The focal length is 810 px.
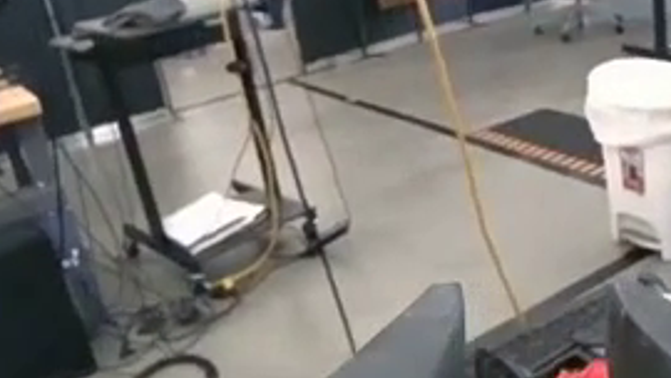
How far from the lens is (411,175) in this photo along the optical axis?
12.061ft

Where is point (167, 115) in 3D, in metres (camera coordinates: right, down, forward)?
(-0.956, -0.434, 4.984)

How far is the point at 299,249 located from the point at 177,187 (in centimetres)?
95.1

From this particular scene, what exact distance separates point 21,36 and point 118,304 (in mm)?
1860

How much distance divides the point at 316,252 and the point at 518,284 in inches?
33.75

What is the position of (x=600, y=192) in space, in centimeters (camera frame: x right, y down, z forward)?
(106.3, 1.6, 311.6)

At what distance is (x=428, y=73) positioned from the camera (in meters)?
5.097

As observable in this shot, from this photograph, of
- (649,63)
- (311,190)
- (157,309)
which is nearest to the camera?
(649,63)

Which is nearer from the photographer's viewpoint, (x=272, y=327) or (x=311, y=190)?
(x=272, y=327)

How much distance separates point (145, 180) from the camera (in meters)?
3.054

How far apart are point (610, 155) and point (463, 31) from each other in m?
3.474

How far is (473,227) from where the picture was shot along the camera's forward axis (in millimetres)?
3077

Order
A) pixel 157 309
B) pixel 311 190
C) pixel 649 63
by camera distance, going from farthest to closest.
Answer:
pixel 311 190 → pixel 157 309 → pixel 649 63

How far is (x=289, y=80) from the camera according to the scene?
5437 millimetres

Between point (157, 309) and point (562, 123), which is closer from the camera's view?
point (157, 309)

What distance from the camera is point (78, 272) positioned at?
265.6 cm

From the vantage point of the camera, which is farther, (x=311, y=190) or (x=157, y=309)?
(x=311, y=190)

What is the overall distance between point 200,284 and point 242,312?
8.46 inches

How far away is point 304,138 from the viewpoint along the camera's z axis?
14.322ft

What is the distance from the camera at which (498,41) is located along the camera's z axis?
5.467 metres

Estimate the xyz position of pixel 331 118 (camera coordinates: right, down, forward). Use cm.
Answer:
(-0.3, -40.2, 464.3)

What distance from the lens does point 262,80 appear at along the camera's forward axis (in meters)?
3.416

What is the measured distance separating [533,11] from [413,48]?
3.382 ft
